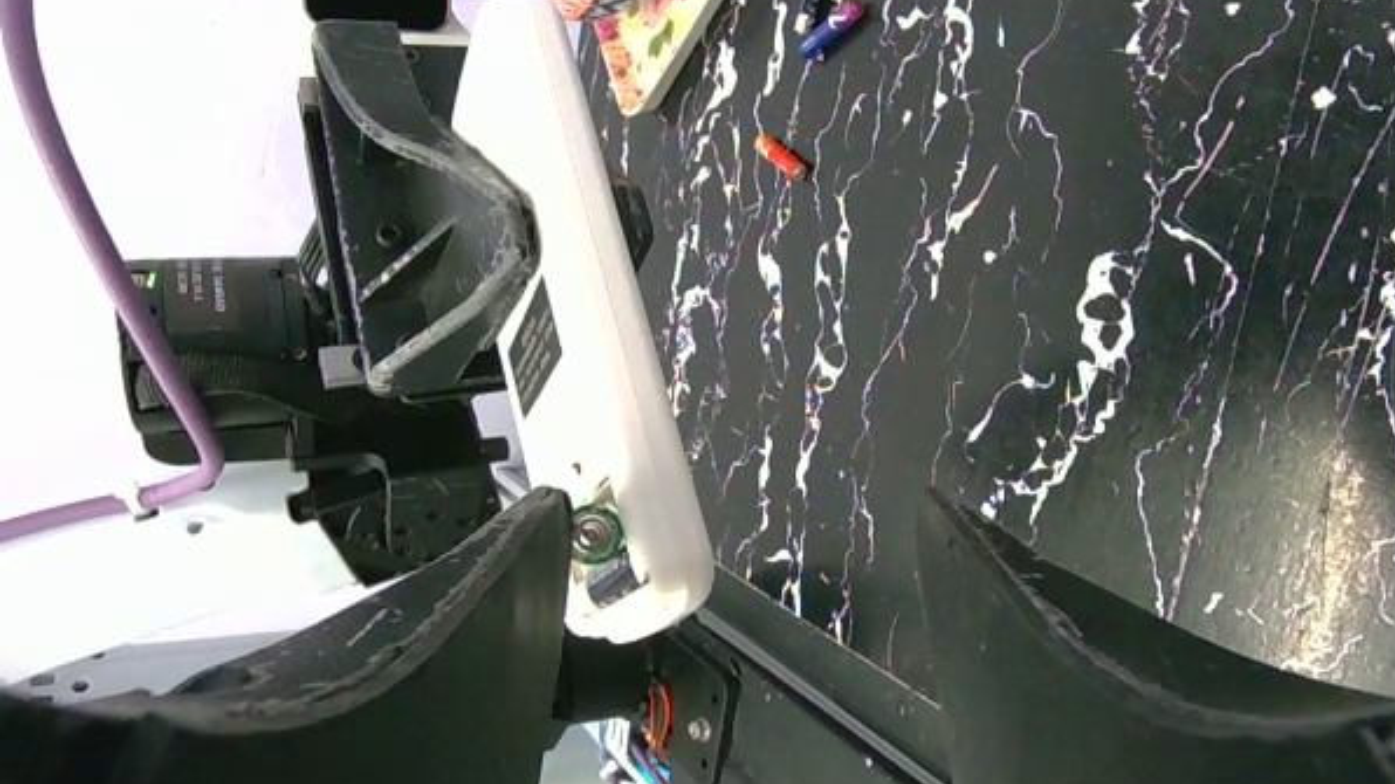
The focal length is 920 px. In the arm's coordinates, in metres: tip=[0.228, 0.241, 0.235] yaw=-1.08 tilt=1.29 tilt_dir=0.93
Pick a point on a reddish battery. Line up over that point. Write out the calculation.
Reddish battery: pixel (766, 148)
Where the gripper would land: (1361, 530)
Error right in the picture: about -0.267 m
Error up in the picture: about 0.218 m
Picture right, in the arm's axes = (cos(yaw), sin(yaw)) = (cos(-1.08), sin(-1.08)) = (0.471, -0.882)
Picture up, in the arm's axes = (-sin(yaw), cos(yaw)) = (0.882, 0.471)
Move = error right * picture right + error up * picture up = -0.267 * (0.471, -0.882) + 0.218 * (0.882, 0.471) = (0.067, 0.338) m
New position = tip + move = (0.228, 0.241) + (0.067, 0.338) = (0.295, 0.579) m
Length of the move = sqrt(0.067^2 + 0.338^2) = 0.345 m
Lined up already (within 0.02 m)? 0.345 >= 0.02, so no
